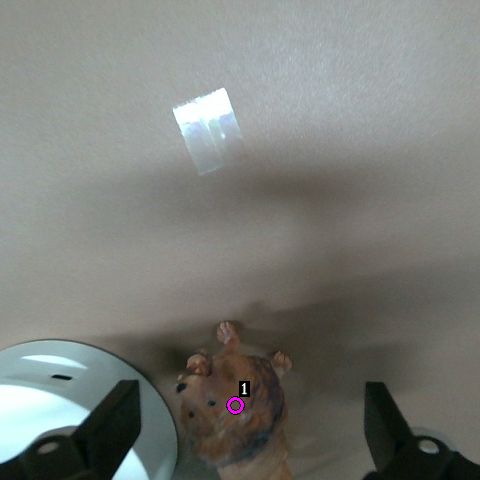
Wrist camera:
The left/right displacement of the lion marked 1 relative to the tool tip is 0.003 m left.
